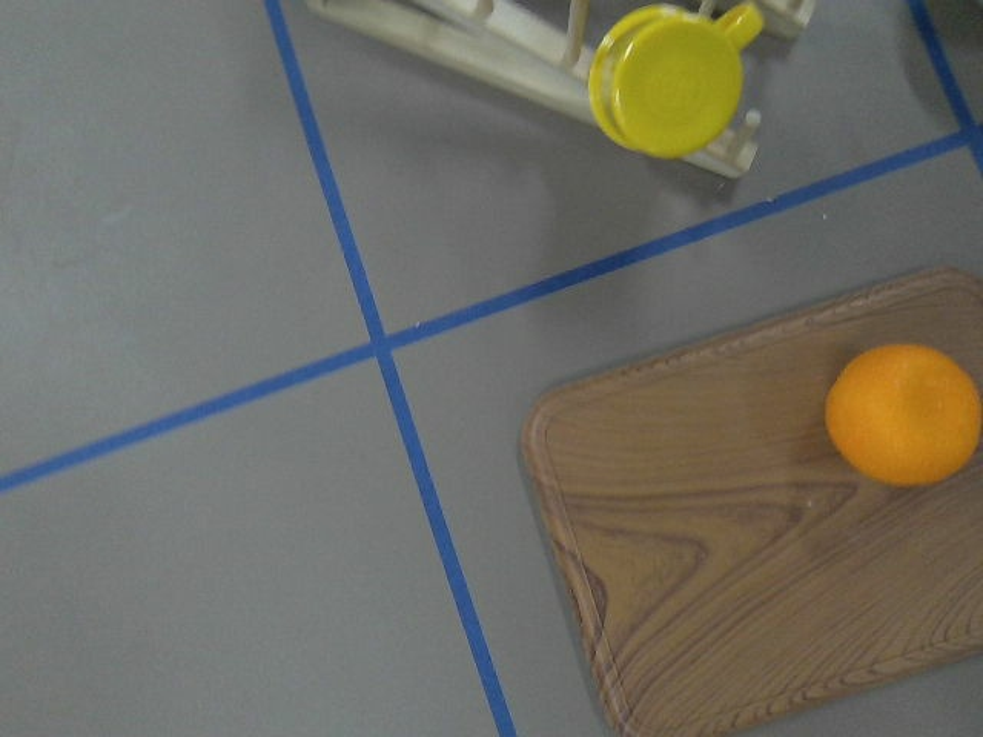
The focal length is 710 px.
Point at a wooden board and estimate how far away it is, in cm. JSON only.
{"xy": [753, 582], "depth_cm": 41.9}
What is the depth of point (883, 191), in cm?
45.5
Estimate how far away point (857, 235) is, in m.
0.45
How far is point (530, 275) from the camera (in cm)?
46.0
